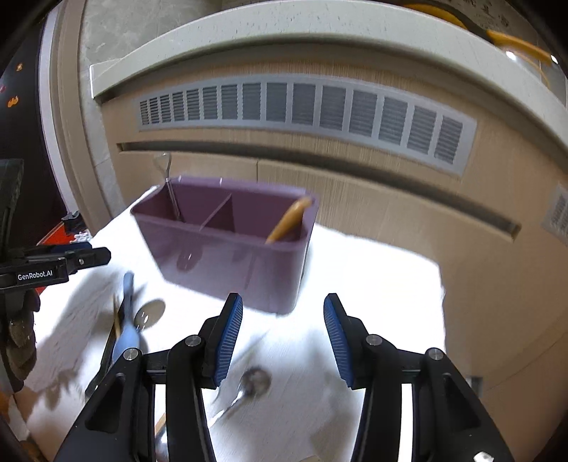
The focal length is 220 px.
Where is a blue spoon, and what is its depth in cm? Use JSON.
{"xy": [126, 330], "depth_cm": 18.4}
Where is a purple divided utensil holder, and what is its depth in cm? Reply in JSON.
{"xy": [227, 248], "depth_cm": 17.7}
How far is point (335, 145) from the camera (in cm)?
25.9
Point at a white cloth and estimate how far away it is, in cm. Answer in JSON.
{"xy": [355, 284], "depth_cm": 26.1}
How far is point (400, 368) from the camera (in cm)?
6.1
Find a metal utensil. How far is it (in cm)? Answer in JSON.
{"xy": [170, 192], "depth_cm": 24.2}
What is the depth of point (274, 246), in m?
0.162
